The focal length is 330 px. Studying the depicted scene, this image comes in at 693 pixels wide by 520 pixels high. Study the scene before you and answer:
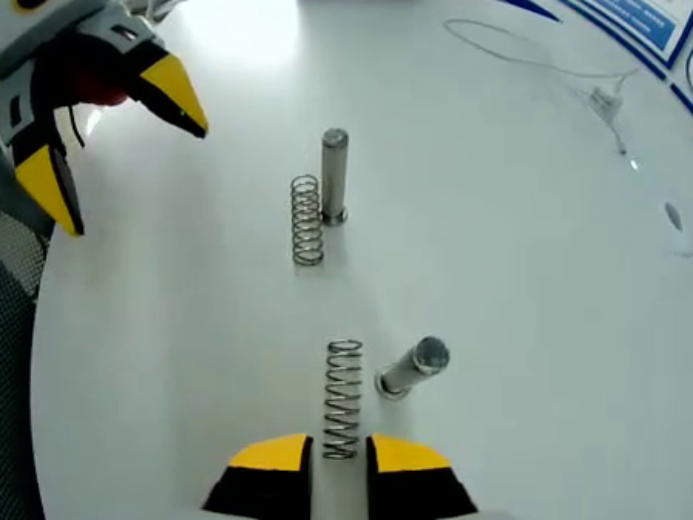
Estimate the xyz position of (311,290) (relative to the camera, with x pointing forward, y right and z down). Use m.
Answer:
(0.158, -0.017, 0.015)

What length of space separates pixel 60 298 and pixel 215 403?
0.130 metres

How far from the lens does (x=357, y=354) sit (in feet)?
0.473

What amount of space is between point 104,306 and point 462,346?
195 millimetres

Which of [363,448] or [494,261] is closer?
[363,448]

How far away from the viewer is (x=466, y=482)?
0.379 feet

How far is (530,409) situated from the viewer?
13.3 cm

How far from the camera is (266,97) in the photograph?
0.241 meters

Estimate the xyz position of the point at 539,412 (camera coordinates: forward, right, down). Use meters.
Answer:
(0.132, 0.100, 0.076)

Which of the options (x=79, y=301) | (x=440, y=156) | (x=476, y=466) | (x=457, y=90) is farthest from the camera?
(x=457, y=90)

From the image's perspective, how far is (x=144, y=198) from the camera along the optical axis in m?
0.184

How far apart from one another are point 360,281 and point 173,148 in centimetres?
17.1

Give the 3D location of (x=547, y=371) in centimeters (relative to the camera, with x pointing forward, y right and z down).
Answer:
(14.3, 10.8, 5.7)

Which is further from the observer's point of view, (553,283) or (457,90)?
(457,90)

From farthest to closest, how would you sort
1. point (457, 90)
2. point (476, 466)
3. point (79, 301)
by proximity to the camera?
1. point (457, 90)
2. point (79, 301)
3. point (476, 466)

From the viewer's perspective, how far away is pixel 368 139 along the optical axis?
217mm

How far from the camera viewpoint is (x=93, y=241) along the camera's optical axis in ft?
0.547

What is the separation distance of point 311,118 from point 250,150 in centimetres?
5.4

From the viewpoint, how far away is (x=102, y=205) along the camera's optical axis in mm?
181

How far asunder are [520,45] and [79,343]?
630 mm

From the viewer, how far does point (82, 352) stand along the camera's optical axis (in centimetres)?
13.2

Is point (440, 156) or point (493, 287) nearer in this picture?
point (493, 287)

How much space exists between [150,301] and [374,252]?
123 mm
